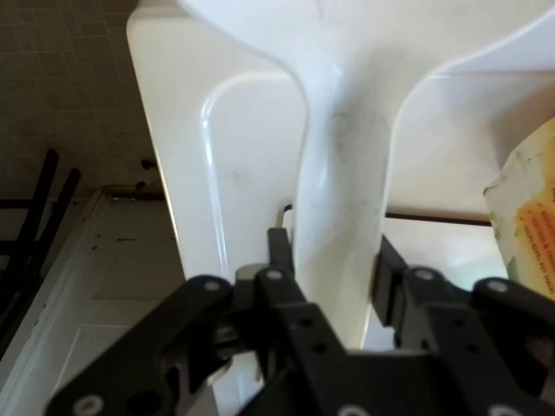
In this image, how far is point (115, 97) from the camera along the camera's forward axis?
1.293m

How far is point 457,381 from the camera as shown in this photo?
3.11 inches

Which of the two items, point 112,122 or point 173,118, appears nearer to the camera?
point 173,118

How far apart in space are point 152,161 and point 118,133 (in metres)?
0.147

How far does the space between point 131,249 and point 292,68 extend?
1.374 meters

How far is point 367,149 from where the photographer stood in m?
0.149

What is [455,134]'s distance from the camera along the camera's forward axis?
0.281m

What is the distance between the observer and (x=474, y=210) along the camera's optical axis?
1.068 feet

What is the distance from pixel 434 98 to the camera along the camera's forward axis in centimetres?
26.4

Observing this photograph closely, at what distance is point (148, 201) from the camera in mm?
1570

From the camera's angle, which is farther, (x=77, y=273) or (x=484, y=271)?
(x=77, y=273)

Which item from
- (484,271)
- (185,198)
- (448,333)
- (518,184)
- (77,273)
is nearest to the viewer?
(448,333)

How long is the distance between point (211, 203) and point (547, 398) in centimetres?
25.0

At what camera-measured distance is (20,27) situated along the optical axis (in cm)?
115.3

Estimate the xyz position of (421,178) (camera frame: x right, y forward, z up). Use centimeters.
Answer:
(10.0, 30.6, 2.1)

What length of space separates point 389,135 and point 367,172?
0.014 meters

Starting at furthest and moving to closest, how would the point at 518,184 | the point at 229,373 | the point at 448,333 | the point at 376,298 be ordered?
the point at 229,373 → the point at 518,184 → the point at 376,298 → the point at 448,333

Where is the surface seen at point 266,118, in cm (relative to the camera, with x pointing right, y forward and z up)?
(-0.7, 27.4, 5.8)

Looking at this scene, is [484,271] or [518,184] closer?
[518,184]

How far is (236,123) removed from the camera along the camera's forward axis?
27.7 centimetres

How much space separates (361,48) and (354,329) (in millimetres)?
102

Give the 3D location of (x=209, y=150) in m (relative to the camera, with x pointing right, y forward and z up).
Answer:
(-0.047, 0.291, 0.040)

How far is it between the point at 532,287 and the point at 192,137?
0.214 metres
